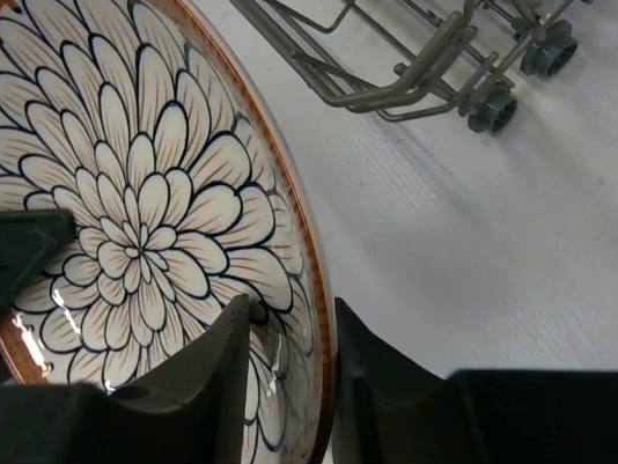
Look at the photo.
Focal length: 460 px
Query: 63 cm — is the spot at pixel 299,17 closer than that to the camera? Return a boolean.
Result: True
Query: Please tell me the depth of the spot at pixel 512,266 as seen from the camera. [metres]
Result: Measured from the camera, the spot at pixel 512,266 is 0.322 m away.
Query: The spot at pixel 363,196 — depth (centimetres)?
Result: From the lens, the spot at pixel 363,196 is about 38.8 cm away.
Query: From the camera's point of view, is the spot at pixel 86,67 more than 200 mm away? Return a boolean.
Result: False
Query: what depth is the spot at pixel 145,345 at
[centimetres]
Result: From where the picture was taken, the spot at pixel 145,345 is about 19.0 cm away.
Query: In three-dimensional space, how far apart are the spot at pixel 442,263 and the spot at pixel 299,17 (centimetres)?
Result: Straight-line distance, the spot at pixel 442,263 to the spot at pixel 299,17: 25.6 cm.
